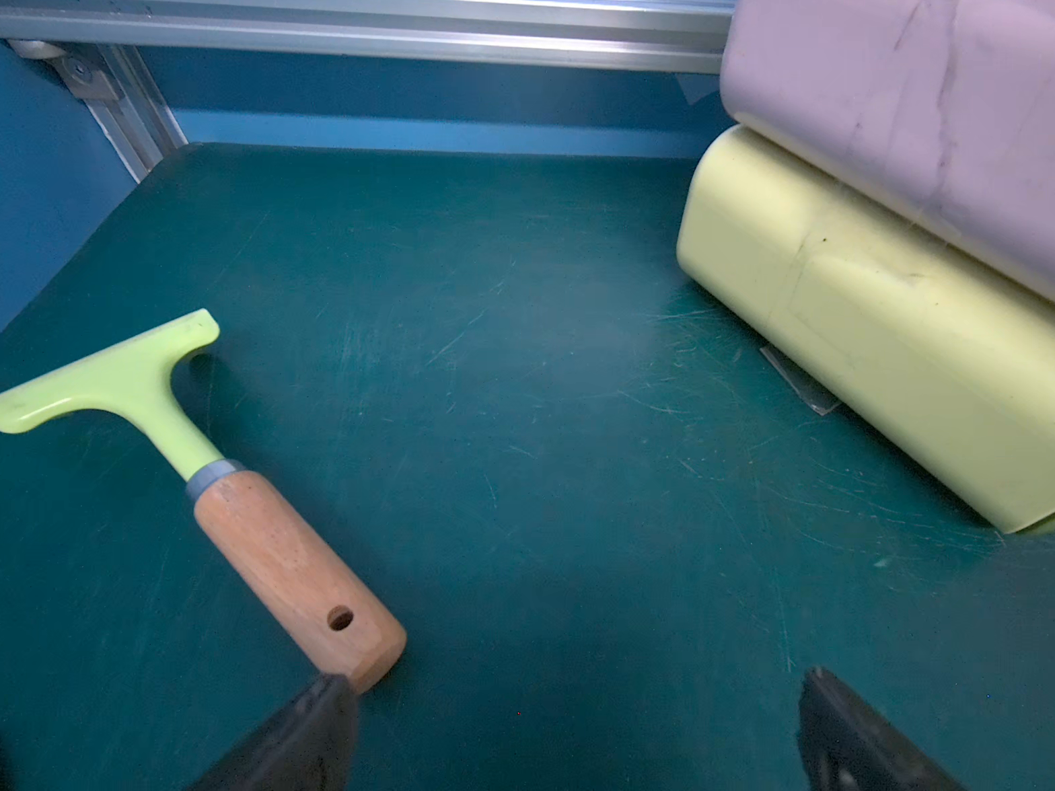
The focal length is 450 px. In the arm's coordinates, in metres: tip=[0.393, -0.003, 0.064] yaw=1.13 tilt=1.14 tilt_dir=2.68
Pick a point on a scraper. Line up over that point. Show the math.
Scraper: pixel (267, 537)
Going straight down, the gripper lands at: (569, 705)
Error right in the picture ≈ -0.096 m
Error up in the picture ≈ 0.039 m
Picture right, in the arm's axes = (cos(yaw), sin(yaw)) = (cos(1.13), sin(1.13)) = (0.427, 0.904)
Picture up, in the arm's axes = (-sin(yaw), cos(yaw)) = (-0.904, 0.427)
Move = error right * picture right + error up * picture up = -0.096 * (0.427, 0.904) + 0.039 * (-0.904, 0.427) = (-0.076, -0.070) m
Goal = tip + move = (0.393, -0.003) + (-0.076, -0.070) = (0.317, -0.073) m
Distance to move = sqrt((-0.076)^2 + (-0.070)^2) = 0.103 m
Lined up before the move (within 0.02 m)? 0.103 >= 0.02, so no
